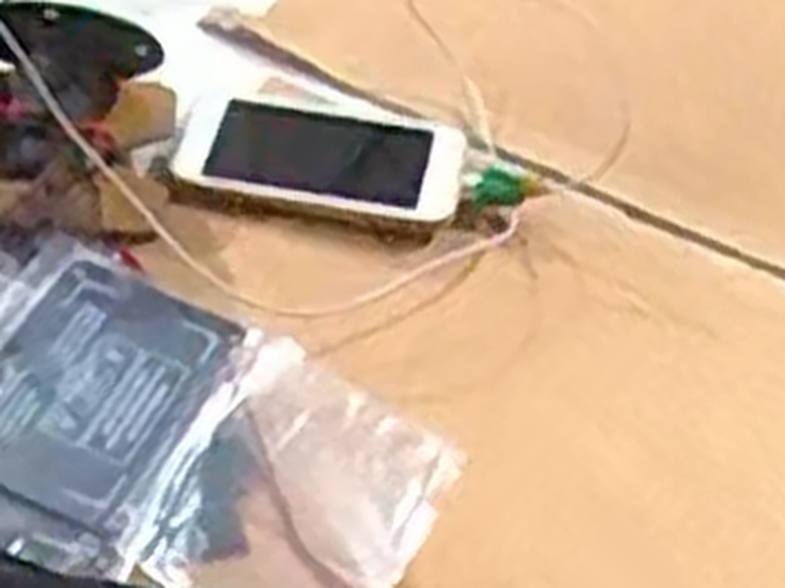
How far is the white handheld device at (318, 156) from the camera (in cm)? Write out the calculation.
Opposite edges: (179, 137), (462, 184)
Real span ≈ 16.3 cm
Apparent span = √((462 - 179)² + (184 - 137)²) = 287 px
Focal length ≈ 1640 px
Depth = focal length × real span / apparent span = 1640 × 16.3 / 287 = 93.1 cm
